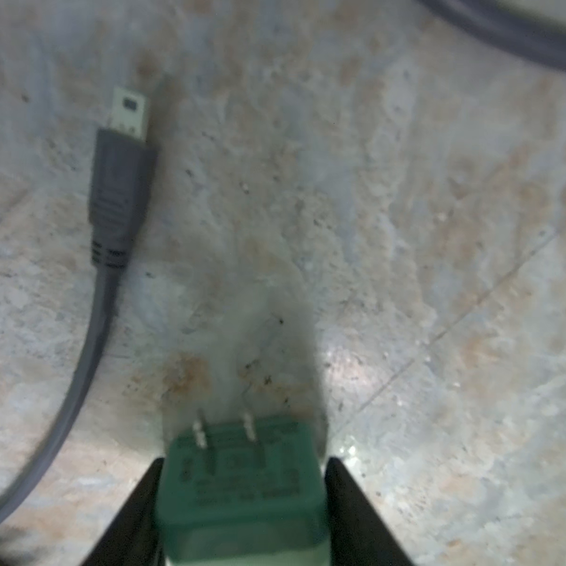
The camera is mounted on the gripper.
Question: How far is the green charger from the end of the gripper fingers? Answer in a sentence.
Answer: I estimate 2.6 cm.

